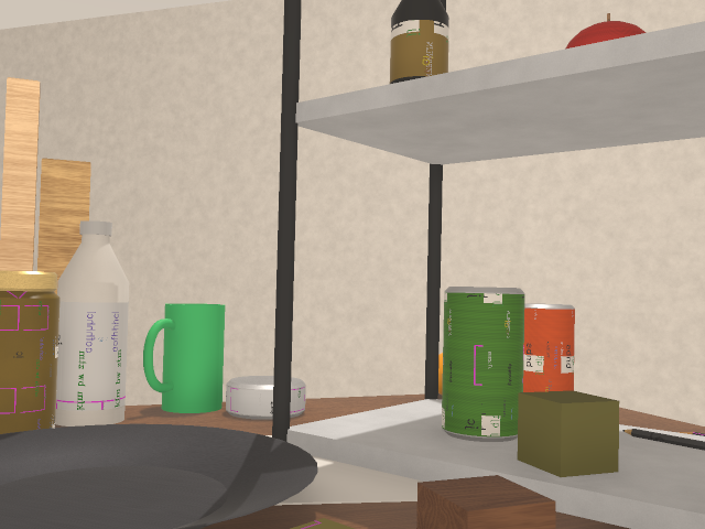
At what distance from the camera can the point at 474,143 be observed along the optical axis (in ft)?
2.16

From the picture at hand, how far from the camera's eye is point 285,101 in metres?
0.59

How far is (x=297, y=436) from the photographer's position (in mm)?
573

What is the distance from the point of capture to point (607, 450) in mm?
466

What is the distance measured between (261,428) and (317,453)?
5.06 inches

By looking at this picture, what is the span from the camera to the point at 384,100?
532 millimetres

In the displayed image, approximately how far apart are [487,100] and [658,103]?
0.399ft

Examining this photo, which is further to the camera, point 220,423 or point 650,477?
point 220,423

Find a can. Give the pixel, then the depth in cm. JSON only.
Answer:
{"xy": [483, 363], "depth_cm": 55.1}

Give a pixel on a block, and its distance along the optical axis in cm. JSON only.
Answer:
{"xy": [568, 432], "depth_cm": 45.5}

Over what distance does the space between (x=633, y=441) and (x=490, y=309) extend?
16.2 cm

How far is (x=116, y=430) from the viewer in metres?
0.55

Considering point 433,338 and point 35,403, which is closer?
point 35,403

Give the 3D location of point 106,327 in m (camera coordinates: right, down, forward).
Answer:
(-0.235, 0.060, 0.669)

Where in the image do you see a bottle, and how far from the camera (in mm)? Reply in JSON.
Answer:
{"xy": [93, 333], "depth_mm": 663}

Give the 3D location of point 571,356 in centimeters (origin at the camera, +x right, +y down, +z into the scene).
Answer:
(26.6, 11.2, 85.2)

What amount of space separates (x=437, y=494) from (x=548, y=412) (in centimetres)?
17.6

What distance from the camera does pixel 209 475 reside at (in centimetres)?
48.1

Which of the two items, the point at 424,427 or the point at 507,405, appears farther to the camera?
the point at 424,427

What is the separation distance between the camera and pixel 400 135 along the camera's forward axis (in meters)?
0.63
